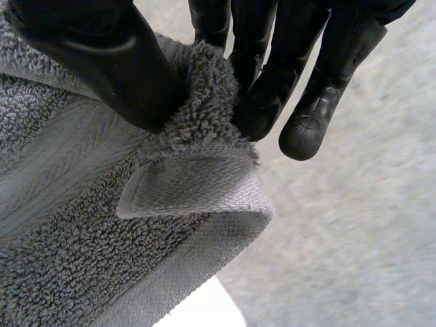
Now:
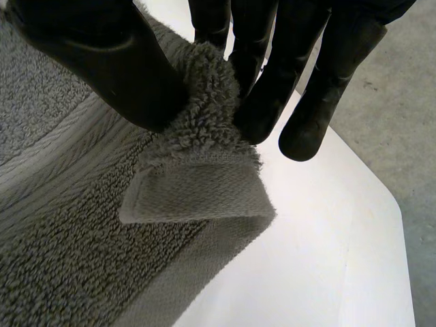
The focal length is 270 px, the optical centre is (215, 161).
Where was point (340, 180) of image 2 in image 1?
[191, 312]
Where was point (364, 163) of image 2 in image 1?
[224, 291]
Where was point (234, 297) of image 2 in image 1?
out of view
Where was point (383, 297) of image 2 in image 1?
out of view
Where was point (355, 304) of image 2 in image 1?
out of view
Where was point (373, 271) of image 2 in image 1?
out of view
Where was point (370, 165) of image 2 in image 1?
[229, 293]
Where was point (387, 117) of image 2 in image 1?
[239, 257]
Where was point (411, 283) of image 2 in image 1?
out of view
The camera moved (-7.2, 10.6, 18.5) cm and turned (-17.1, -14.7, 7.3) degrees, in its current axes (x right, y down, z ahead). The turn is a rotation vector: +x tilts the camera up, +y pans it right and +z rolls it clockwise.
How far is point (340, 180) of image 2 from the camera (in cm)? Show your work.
Same point in image 1: (191, 312)
Lens distortion: small
With the camera's turn undone = (191, 312) rotated by (17.1, 14.7, -7.3) degrees = (273, 218)
Disparity in x = 273 - 340 = -67 px
Pixels from centre = 273 - 215 = 58 px
Depth = (focal length · move right - pixels from centre · move ahead) / disparity = (270 · (-7.2) - 58 · 18.5) / (-67) = (-1944 - 1073) / (-67) = -3017 / (-67) = 45.0 cm
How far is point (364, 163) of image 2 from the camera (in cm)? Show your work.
Same point in image 1: (224, 291)
Lens distortion: small
With the camera's turn undone = (224, 291) rotated by (17.1, 14.7, -7.3) degrees = (303, 199)
Disparity in x = 303 - 364 = -61 px
Pixels from centre = 303 - 215 = 88 px
Depth = (focal length · move right - pixels from centre · move ahead) / disparity = (270 · (-7.2) - 88 · 18.5) / (-61) = (-1944 - 1628) / (-61) = -3572 / (-61) = 58.6 cm
